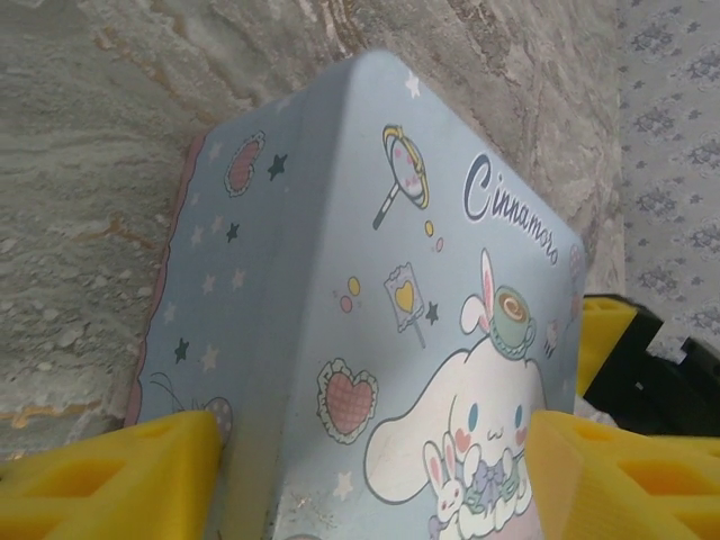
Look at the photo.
<question>Quick one: depth of point x=173, y=306, in metres? Leave out the unit.</question>
<answer>0.123</answer>
<question>Tell me the distance from the viewpoint to point x=686, y=289. [metres] Leave out the unit.</question>
<answer>0.625</answer>
<question>Say the depth of point x=295, y=248. [metres] Leave out the unit.</question>
<answer>0.091</answer>
<question>depth from camera for point x=354, y=389
[metres] Leave out the unit.</question>
<answer>0.092</answer>
<question>How do point x=333, y=126 and point x=585, y=461 compare, which is closer to the camera?</question>
<answer>point x=585, y=461</answer>
